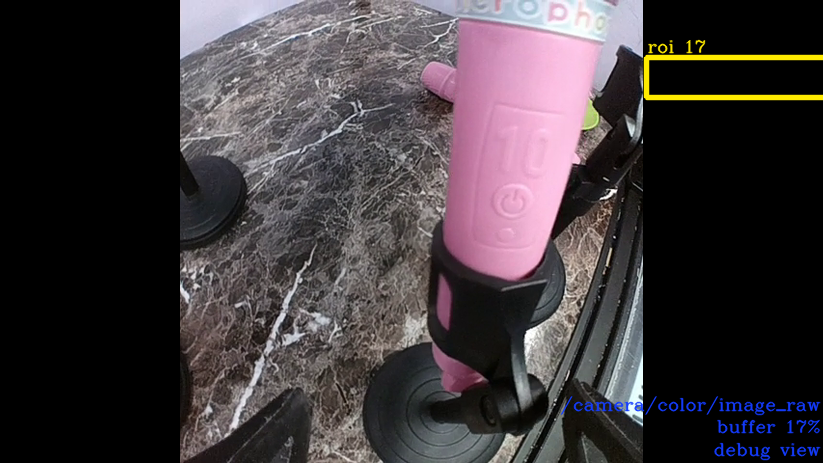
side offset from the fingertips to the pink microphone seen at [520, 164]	Right: 1.8 cm
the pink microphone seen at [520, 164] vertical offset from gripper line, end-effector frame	Up: 7.2 cm
